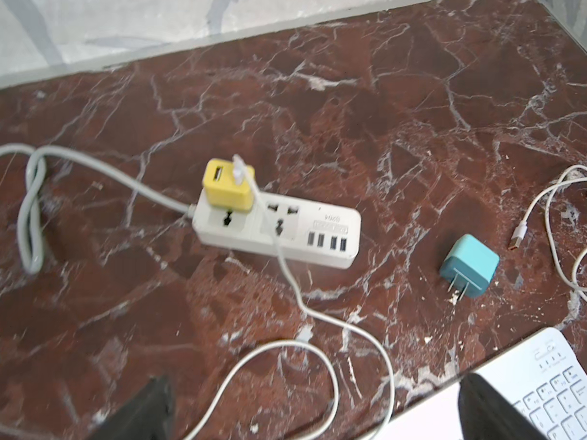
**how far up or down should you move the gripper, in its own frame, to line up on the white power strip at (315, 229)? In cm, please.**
down by 7.2 centimeters

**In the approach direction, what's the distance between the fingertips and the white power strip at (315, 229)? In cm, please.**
20.8 centimeters

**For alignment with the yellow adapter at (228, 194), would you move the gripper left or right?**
left

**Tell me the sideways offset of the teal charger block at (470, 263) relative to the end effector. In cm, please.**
right by 15.2 centimeters

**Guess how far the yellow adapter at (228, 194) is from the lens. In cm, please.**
27.9 centimeters

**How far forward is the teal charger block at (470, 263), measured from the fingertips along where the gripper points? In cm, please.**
20.0 centimeters

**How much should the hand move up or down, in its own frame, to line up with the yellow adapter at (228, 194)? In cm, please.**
down by 2.9 centimeters

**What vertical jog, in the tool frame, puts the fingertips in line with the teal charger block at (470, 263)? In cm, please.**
down by 10.3 centimeters

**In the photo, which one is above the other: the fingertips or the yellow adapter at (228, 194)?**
the yellow adapter at (228, 194)

